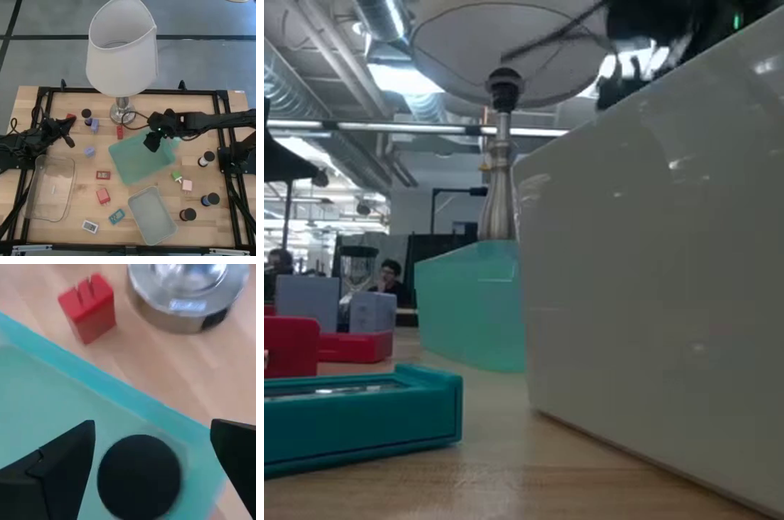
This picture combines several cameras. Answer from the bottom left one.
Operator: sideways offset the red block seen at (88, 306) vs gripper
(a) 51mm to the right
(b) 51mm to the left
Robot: (b)
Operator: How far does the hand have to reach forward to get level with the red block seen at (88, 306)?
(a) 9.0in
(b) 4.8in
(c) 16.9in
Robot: (b)
